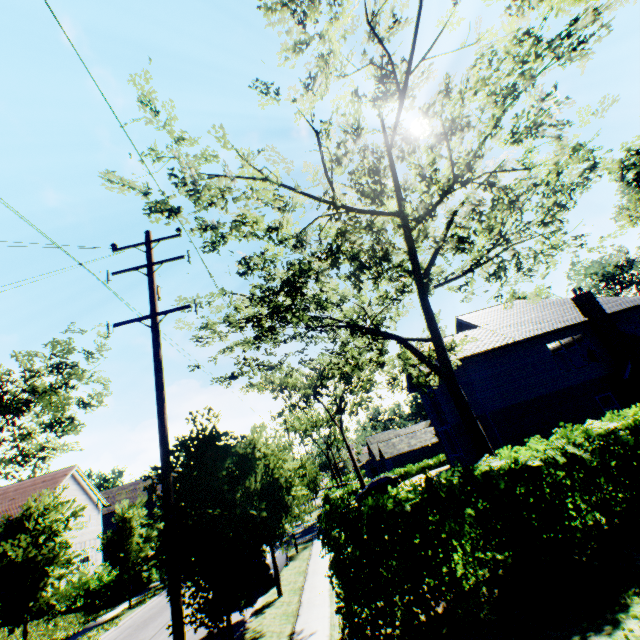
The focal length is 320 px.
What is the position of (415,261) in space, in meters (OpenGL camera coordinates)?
(3.09, 1.89, -10.36)

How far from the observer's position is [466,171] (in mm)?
7734

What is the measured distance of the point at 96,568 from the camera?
3547cm

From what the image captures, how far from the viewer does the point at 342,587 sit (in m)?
7.88

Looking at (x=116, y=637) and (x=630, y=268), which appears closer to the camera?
(x=116, y=637)

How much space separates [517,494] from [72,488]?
44.8m

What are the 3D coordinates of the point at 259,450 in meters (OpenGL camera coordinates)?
(-3.11, -6.70, -16.44)

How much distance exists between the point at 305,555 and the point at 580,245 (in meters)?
21.4

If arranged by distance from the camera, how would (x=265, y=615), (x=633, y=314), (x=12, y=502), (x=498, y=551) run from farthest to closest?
(x=12, y=502), (x=633, y=314), (x=265, y=615), (x=498, y=551)

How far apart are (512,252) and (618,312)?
48.9 ft

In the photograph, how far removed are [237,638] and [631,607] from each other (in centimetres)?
1141

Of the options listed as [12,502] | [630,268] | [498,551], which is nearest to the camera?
[498,551]

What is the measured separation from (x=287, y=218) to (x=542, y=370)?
18482 mm

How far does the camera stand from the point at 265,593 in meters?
14.7

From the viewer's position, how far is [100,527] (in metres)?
38.0

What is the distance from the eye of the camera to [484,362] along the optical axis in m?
19.8

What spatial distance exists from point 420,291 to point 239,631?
14.0 meters

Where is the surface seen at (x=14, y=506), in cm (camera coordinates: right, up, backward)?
(-3015, -1840, -3158)

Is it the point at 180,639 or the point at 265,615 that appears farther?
the point at 265,615

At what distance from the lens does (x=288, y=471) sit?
16172mm

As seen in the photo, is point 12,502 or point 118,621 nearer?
point 118,621

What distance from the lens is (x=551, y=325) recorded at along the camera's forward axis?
68.8ft

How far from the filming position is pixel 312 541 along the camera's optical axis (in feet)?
75.4
